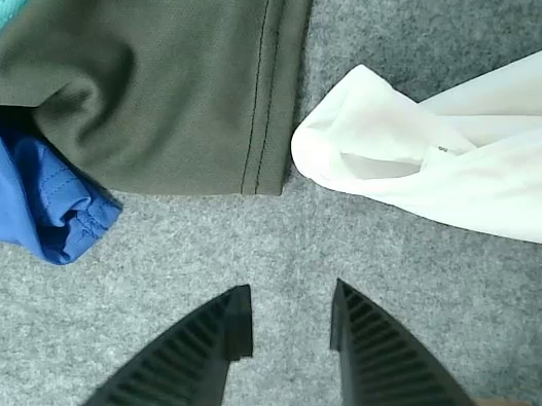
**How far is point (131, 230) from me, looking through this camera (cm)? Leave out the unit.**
25.1

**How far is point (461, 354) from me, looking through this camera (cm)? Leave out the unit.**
23.1

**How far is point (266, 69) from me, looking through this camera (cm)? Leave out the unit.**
21.4

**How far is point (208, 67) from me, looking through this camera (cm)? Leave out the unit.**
21.6

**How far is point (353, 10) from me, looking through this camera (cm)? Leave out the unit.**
21.5

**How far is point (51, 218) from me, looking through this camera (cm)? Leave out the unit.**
23.9

